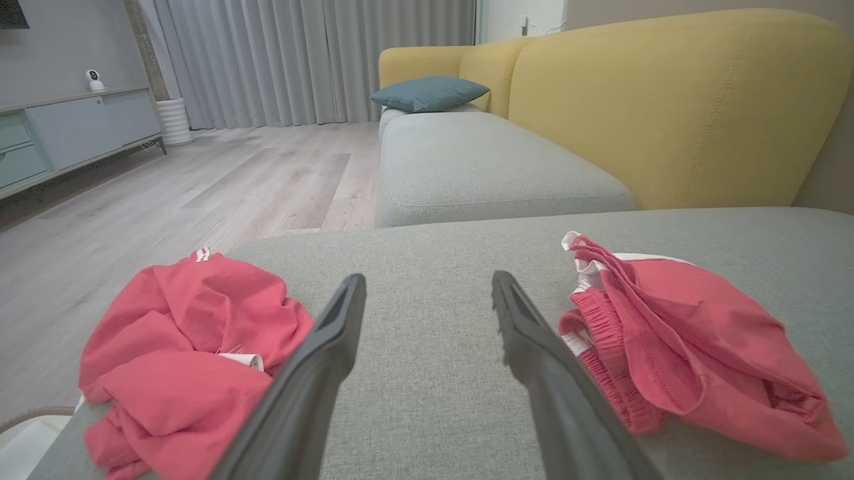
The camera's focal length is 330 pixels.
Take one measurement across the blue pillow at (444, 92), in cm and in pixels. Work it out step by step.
True size ≈ 64.6 cm
Endpoints: (371, 96), (489, 90)
Apparent size = sqrt((489 - 371)^2 + (96 - 90)^2) = 118 px
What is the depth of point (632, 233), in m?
0.423
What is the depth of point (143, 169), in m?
2.138
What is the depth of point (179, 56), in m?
3.052
